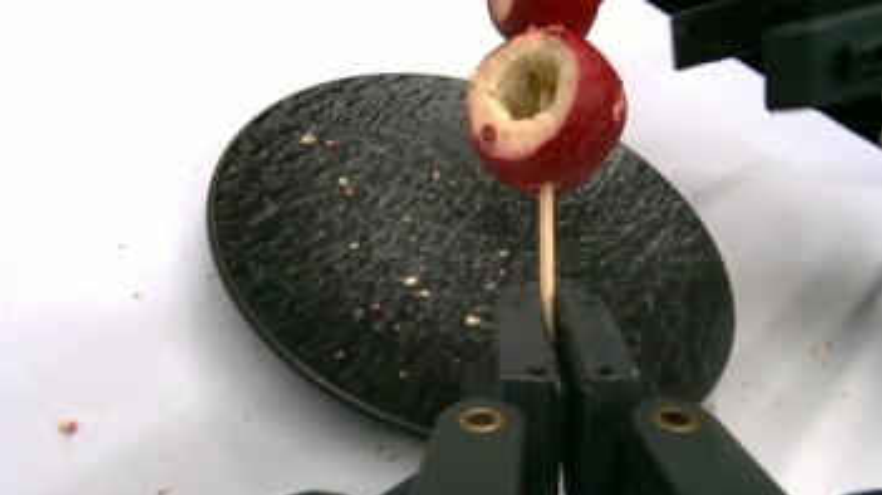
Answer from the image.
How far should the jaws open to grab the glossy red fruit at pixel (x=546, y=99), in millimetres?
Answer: 26
